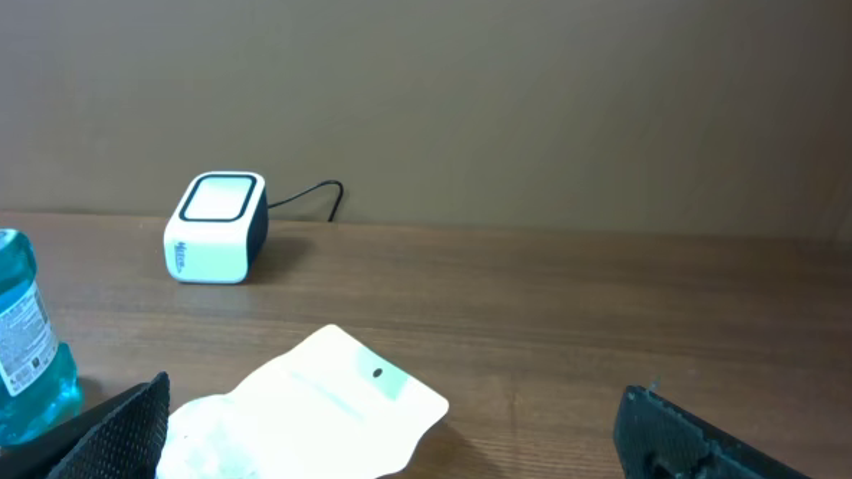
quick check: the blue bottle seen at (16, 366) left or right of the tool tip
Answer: Left.
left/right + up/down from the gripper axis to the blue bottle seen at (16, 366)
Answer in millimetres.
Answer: 239mm left, then 126mm down.
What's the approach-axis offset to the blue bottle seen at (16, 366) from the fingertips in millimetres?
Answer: 159mm.
